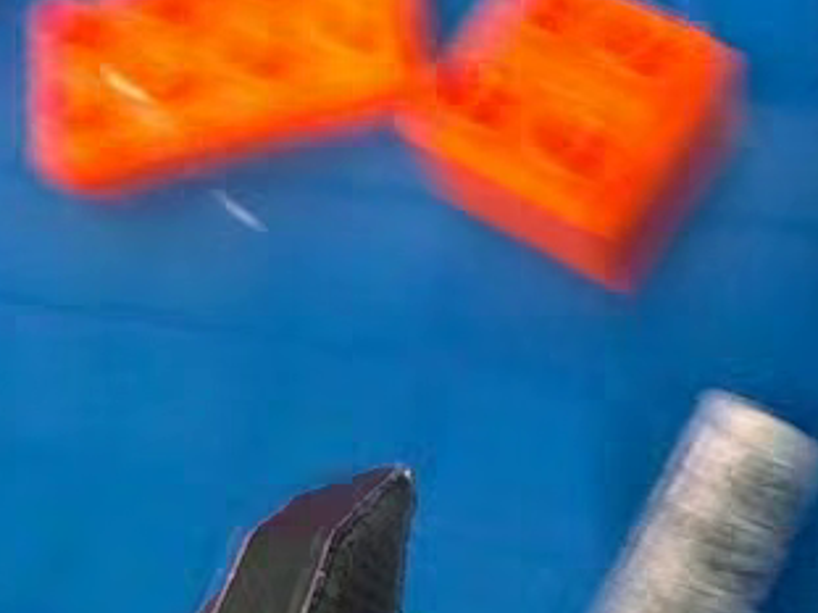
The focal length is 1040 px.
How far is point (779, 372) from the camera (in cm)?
15.5
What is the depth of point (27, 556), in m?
0.176
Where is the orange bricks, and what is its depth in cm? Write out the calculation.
Position in the image: (577, 114)
Edge pixels: (503, 228), (636, 1)
Size in the image = sqrt((636 - 503)^2 + (228 - 1)^2) = 263 px
Physical size: about 3.9 cm
Depth = focal length * physical size / size in the image = 1040 * 3.9 / 263 = 15.4 cm
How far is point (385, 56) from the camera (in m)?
0.171
